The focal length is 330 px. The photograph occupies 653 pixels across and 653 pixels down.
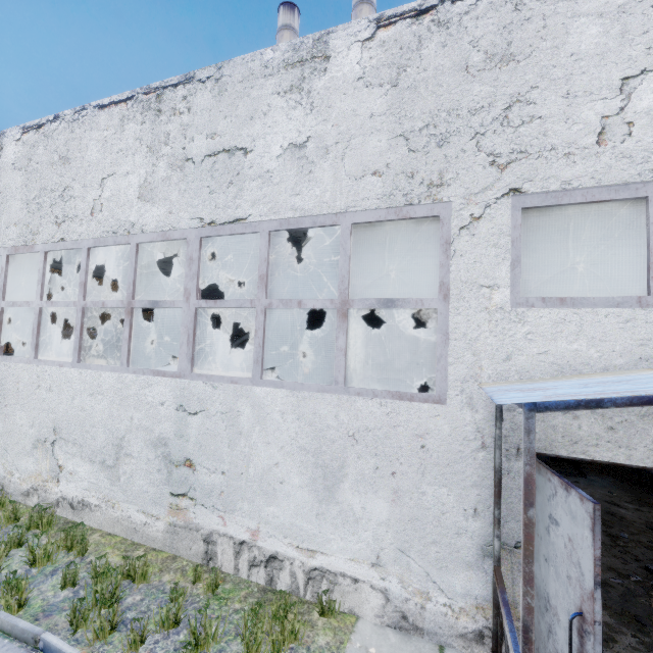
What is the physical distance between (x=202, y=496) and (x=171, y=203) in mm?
4813

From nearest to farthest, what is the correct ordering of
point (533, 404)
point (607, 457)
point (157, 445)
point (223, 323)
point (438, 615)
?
point (533, 404)
point (607, 457)
point (438, 615)
point (157, 445)
point (223, 323)

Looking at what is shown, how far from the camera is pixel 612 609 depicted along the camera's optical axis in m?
4.24

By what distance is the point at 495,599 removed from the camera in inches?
137

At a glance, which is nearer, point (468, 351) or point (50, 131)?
point (468, 351)

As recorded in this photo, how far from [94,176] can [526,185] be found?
7.43 m

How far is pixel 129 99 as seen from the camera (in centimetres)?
618

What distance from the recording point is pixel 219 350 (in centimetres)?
1941

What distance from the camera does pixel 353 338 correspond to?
23156 millimetres

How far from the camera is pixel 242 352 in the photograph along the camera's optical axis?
12.6 m

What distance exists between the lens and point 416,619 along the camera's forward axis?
12.6ft

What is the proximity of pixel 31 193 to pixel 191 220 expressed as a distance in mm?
4544

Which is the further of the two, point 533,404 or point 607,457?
point 607,457

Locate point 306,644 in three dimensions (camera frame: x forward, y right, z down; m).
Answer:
(3.62, -0.22, 3.52)

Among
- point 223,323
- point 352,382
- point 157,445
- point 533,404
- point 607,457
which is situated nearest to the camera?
point 533,404

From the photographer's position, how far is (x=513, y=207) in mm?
3824

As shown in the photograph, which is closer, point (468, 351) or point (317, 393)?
point (468, 351)

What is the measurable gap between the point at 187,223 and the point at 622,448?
6462 mm

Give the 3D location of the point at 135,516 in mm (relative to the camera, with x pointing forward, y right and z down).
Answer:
(5406, -3168, 3151)

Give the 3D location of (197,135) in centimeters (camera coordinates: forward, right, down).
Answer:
(553, -219, -324)

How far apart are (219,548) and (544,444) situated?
15.1 feet

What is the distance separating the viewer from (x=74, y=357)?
6.24 m

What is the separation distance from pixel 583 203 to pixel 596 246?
9401 millimetres
